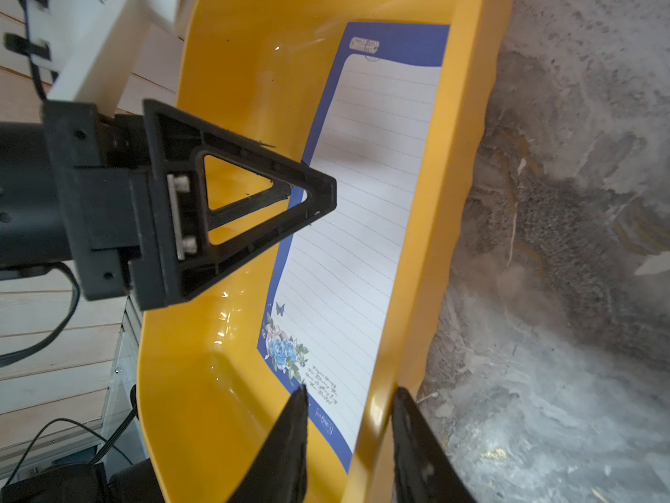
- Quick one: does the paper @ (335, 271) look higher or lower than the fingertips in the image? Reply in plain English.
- The paper @ (335, 271) is higher in the image.
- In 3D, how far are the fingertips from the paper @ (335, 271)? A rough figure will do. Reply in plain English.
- Something like 11cm.
